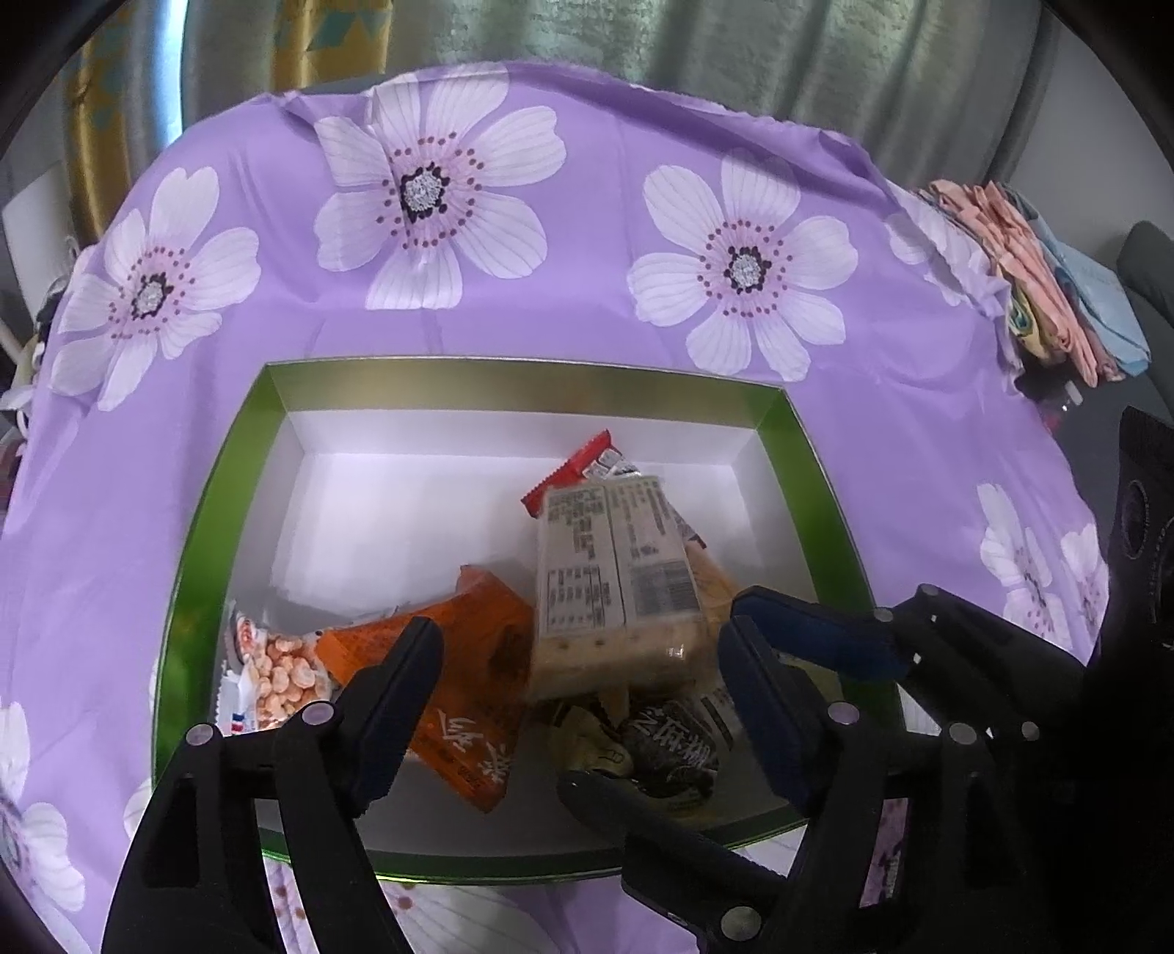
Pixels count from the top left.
Input: From where the camera stands, is the cracker pack seen at <616, 581> or the box seen at <513, 384> closer?
Output: cracker pack
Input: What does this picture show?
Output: Black gripper fingers reach toward an open green-rimmed box of packaged snacks on a purple floral cloth.
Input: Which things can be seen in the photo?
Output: Box, snack packets, floral cloth, gripper fingers, curtains, folded fabrics
Input: What's the actual width across the cracker pack seen at <616, 581> (metres)? Round it.
Output: 0.05
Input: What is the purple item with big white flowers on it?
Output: A floral cloth
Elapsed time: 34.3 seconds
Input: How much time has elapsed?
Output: The elapsed time is 34.3 seconds.
